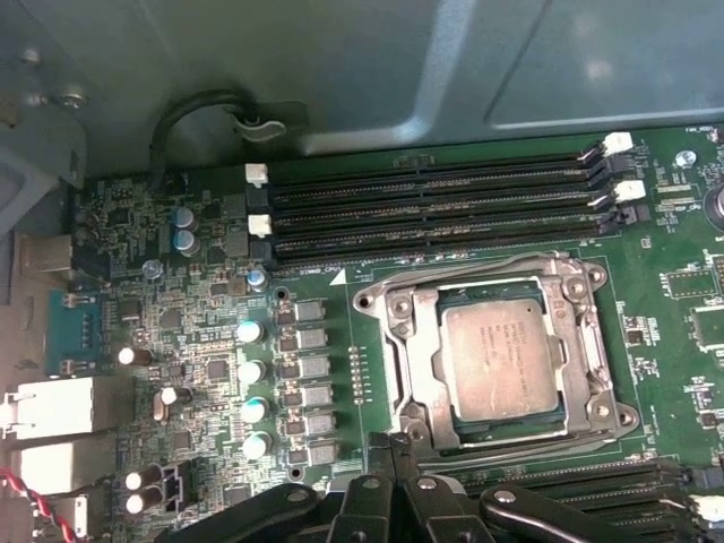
distance camera the spot at (105, 445)
Report lengths in centimeters. Roughly is fine. Answer in JSON.
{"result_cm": 15}
distance camera the spot at (200, 33)
Report lengths in centimeters. Roughly is fine. Answer in JSON.
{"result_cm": 12}
distance camera the spot at (274, 65)
Report lengths in centimeters. Roughly is fine. Answer in JSON.
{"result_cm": 14}
distance camera the spot at (102, 148)
Report lengths in centimeters. Roughly is fine. Answer in JSON.
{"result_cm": 16}
distance camera the spot at (298, 123)
Report lengths in centimeters. Roughly is fine. Answer in JSON.
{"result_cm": 17}
distance camera the spot at (505, 57)
Report lengths in centimeters. Roughly is fine. Answer in JSON.
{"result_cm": 14}
